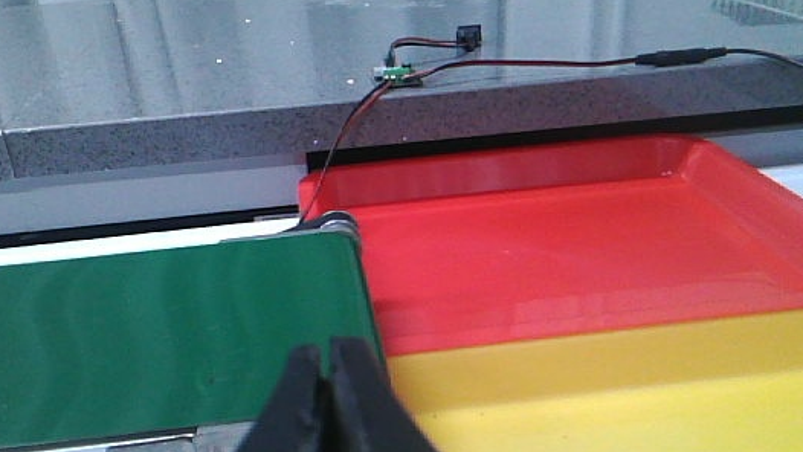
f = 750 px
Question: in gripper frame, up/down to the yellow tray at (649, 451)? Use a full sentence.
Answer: In the gripper frame, the vertical correction needed to align with the yellow tray is 0.161 metres down.

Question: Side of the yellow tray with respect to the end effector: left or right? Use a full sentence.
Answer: Relative to the gripper, the yellow tray is on the right.

